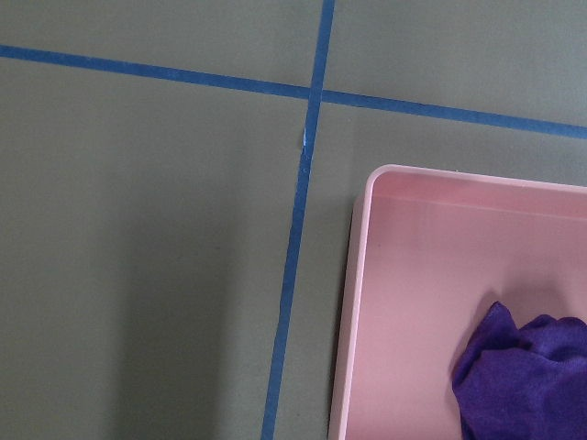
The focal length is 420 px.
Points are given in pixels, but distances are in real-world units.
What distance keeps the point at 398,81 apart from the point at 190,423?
1.083ft

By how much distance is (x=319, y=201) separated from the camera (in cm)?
35.1

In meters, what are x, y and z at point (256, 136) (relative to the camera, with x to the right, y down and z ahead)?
(-0.032, -0.068, 0.351)

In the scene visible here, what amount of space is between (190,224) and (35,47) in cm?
19.5

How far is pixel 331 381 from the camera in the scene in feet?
1.15

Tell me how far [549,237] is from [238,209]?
26.0 cm

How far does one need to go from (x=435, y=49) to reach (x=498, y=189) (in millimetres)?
146

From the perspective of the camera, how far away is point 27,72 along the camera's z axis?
1.145ft

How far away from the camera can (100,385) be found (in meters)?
0.35

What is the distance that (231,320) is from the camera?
34.9 cm

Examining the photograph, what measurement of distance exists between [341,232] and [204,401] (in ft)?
0.59

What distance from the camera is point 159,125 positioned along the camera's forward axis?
350 mm

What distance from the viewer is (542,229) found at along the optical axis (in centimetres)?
35.2

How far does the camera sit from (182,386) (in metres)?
0.35

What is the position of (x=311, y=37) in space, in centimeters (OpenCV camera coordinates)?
(1.4, -15.1, 35.3)

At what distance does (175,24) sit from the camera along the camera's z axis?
35.1cm

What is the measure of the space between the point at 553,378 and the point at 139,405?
1.052 feet

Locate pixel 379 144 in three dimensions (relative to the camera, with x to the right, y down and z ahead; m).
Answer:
(0.070, -0.062, 0.353)
